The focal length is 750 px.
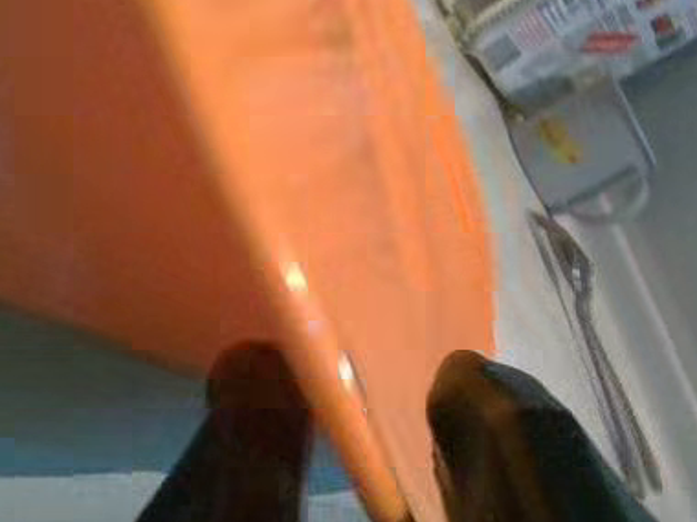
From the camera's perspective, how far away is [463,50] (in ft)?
1.636

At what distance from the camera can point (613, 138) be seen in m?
0.490

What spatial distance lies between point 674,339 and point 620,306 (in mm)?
41

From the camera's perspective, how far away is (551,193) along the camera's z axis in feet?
1.674

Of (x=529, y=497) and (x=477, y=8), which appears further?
(x=477, y=8)

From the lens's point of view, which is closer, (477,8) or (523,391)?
(523,391)

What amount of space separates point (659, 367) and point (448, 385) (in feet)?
1.550

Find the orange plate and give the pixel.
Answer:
[180, 119]

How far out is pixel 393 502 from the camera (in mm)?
80

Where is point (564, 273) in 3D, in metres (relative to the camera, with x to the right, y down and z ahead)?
(0.125, 0.008, 0.441)

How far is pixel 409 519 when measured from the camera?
81mm

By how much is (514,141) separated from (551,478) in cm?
46.9

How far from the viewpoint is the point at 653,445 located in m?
0.477

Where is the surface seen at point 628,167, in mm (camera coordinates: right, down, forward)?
(181, -60, 496)

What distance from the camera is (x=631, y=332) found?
525mm

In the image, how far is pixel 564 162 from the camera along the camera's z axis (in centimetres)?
50.2

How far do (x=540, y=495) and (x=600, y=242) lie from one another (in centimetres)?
51.9
